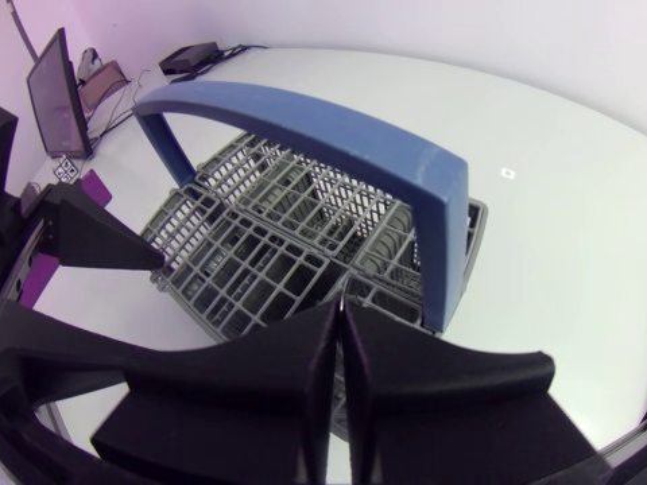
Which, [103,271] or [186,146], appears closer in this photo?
[103,271]

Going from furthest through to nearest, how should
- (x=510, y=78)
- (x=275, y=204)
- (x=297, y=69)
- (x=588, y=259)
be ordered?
(x=297, y=69) → (x=510, y=78) → (x=588, y=259) → (x=275, y=204)

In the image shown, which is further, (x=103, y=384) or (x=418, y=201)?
(x=103, y=384)

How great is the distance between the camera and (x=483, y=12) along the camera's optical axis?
363 mm

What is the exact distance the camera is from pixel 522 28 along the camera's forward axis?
34.1 centimetres

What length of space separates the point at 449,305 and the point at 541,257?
0.725ft

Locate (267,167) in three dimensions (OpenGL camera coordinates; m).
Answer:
(-0.042, 0.055, -0.222)

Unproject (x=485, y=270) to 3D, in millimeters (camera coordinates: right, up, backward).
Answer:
(153, -28, -261)

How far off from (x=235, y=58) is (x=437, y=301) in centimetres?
91.0

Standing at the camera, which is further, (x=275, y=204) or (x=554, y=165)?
(x=554, y=165)

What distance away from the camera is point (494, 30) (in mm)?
379

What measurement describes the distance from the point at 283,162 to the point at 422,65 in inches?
17.74

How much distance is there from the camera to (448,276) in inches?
3.51

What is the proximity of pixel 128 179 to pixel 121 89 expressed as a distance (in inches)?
34.94

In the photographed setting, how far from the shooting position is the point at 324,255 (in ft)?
0.55

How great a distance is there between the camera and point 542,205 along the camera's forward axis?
0.920 feet

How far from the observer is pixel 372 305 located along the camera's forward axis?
0.14 m

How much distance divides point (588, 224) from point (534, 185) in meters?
0.08

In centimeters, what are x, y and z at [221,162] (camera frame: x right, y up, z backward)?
(-8.6, 6.6, -24.2)

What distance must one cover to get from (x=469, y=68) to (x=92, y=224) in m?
0.63

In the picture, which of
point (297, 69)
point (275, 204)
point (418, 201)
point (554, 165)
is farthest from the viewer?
point (297, 69)

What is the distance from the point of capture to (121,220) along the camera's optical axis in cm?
44.0

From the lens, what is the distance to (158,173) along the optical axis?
1.593 ft
